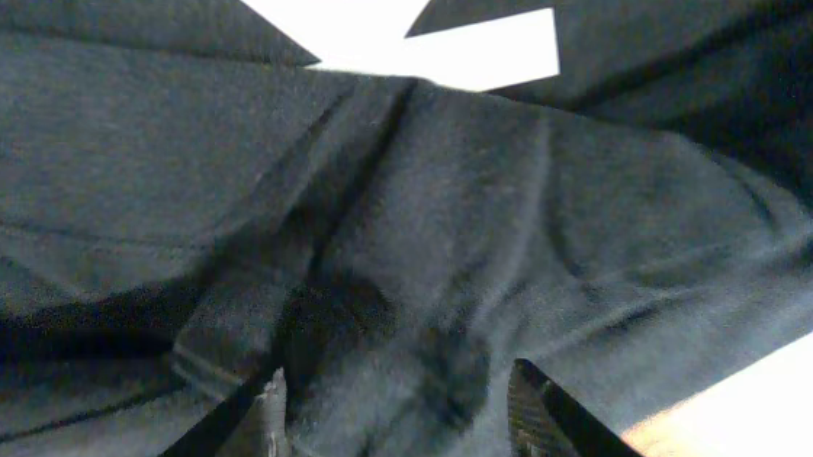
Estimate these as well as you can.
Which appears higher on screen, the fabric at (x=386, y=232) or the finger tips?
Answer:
In the frame, the fabric at (x=386, y=232) appears higher than the finger tips.
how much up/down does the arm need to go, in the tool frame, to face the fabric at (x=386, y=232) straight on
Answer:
Looking through the wrist camera, the vertical separation between the gripper's forward line and the fabric at (x=386, y=232) is 1.8cm up.
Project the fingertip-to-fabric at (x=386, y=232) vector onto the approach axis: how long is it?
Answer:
Only counting the approach direction, the fabric at (x=386, y=232) is forward of the fingertip plane by 3.3cm.
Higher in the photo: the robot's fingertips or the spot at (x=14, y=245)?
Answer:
In the photo, the spot at (x=14, y=245) appears higher than the robot's fingertips.
